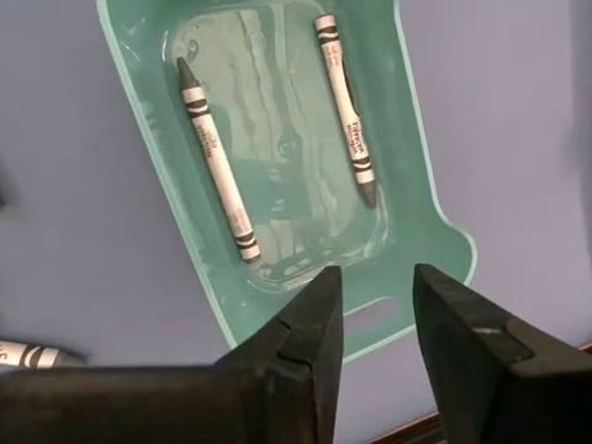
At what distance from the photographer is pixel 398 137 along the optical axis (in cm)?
18.4

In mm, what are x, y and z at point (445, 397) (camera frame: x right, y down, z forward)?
(31, 37, 82)

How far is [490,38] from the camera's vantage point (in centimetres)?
20.9

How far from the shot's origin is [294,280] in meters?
0.202

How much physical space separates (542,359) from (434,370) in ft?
0.107

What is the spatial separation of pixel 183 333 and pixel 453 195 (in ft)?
0.518

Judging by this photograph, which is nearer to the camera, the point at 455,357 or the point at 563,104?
the point at 455,357

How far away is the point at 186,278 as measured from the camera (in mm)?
191

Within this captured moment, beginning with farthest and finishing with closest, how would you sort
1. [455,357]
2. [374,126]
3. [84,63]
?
[374,126]
[84,63]
[455,357]

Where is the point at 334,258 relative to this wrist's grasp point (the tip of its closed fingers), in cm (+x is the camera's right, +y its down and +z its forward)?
(-0.1, 0.0, 9.8)

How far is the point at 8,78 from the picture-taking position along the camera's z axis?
6.32 inches

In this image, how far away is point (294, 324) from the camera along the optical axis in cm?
7.3

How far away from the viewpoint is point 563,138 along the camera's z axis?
0.234 m

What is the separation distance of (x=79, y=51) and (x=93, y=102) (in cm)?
2.0

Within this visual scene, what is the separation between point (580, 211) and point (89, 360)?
0.291 m

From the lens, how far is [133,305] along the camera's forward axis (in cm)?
18.7

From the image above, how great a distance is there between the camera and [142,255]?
184 millimetres

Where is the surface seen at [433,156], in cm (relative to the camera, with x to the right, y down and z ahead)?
(7.4, -3.6, 21.3)

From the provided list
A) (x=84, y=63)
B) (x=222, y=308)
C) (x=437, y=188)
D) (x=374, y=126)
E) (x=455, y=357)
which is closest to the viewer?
(x=455, y=357)

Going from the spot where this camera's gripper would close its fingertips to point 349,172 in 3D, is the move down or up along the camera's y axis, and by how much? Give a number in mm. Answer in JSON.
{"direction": "up", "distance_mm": 43}

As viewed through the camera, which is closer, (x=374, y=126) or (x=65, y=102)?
(x=65, y=102)

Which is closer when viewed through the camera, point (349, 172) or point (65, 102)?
point (65, 102)

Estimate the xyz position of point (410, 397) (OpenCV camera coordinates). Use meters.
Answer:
(0.069, 0.105, 0.238)

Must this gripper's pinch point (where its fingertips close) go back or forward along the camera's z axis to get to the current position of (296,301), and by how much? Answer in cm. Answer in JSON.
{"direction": "back", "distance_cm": 2.4}

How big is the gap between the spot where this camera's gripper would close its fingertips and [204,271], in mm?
55
